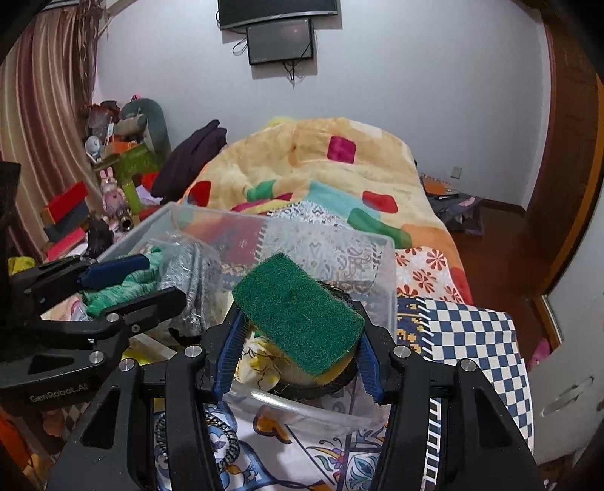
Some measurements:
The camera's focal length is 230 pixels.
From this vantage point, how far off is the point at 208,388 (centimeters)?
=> roughly 6.3 centimetres
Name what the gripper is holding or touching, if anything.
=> A green scouring sponge
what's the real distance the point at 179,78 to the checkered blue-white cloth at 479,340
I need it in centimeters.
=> roughly 193.0 centimetres
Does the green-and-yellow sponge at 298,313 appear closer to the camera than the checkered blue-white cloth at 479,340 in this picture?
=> yes
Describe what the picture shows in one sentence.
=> A black gripper with blue pads holds a sponge over a clear plastic bin in a cluttered bedroom, with a bed under a colorful blanket behind it.
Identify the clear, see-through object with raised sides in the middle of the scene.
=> It is a transparent plastic storage bin.
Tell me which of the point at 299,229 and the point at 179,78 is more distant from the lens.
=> the point at 179,78
